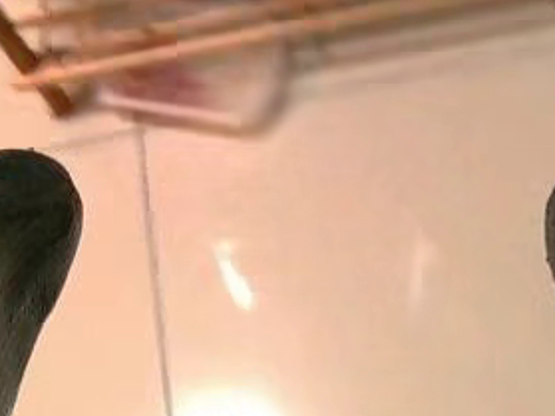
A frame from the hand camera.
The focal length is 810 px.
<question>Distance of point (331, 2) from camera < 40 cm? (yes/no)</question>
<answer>No</answer>
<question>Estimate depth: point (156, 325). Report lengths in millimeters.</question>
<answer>780 mm</answer>
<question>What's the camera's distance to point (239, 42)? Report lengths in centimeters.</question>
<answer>83.2 cm</answer>
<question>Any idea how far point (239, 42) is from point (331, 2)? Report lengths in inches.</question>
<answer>4.5 in</answer>
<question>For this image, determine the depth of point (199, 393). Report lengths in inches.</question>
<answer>29.7 in</answer>
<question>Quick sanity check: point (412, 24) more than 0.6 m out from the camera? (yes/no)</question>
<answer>Yes</answer>
